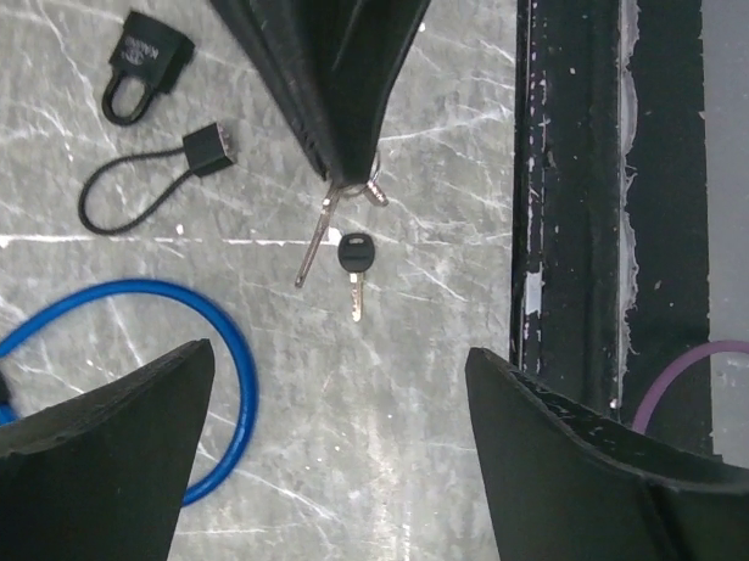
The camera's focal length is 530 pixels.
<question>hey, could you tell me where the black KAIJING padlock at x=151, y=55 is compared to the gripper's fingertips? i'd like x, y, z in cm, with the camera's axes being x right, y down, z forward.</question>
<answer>(-15.9, -20.7, 26.2)</answer>
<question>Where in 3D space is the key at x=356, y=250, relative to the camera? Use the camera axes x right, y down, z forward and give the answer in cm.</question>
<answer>(-0.3, -3.3, 38.7)</answer>
